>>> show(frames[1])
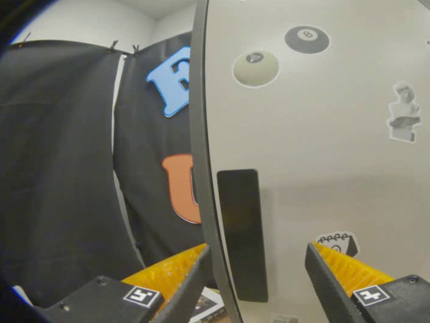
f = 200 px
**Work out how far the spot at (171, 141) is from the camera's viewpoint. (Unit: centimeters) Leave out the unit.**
87.2

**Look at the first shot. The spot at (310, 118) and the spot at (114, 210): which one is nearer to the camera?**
spot at (310, 118)

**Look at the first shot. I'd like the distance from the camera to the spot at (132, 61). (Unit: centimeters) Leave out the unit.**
99.6

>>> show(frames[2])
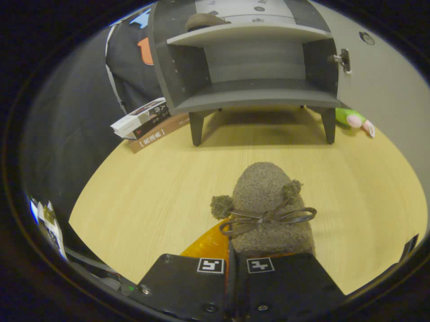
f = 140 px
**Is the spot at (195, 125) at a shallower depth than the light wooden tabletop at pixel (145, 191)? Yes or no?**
no

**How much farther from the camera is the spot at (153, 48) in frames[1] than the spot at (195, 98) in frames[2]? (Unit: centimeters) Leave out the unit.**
63.2

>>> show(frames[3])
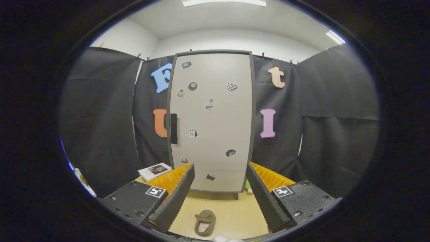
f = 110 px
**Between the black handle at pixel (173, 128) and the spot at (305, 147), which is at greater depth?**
spot at (305, 147)

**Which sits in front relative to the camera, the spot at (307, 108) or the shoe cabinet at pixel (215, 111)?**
shoe cabinet at pixel (215, 111)

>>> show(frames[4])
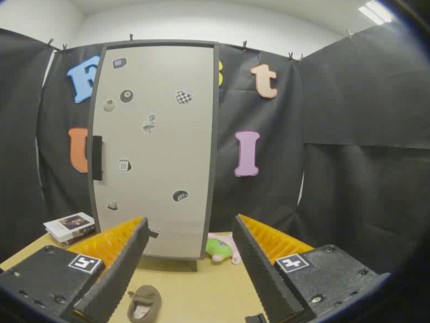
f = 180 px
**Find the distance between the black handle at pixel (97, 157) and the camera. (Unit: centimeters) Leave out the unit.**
45.8

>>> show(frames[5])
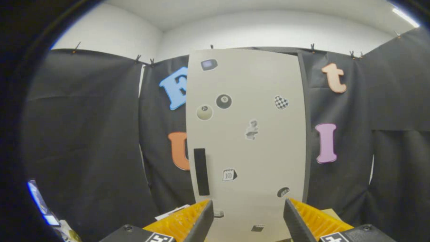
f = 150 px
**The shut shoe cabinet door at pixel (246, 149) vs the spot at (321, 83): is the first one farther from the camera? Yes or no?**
no

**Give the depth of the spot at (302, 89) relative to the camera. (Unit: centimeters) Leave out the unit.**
34.7

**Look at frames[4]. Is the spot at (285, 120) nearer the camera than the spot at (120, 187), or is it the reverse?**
spot at (120, 187)

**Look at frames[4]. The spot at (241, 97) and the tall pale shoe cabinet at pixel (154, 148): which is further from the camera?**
spot at (241, 97)

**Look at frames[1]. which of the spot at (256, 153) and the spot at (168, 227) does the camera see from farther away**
spot at (168, 227)

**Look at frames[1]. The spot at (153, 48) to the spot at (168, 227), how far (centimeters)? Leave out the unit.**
113.2

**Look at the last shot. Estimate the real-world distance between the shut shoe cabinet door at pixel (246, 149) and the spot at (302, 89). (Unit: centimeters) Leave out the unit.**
23.2

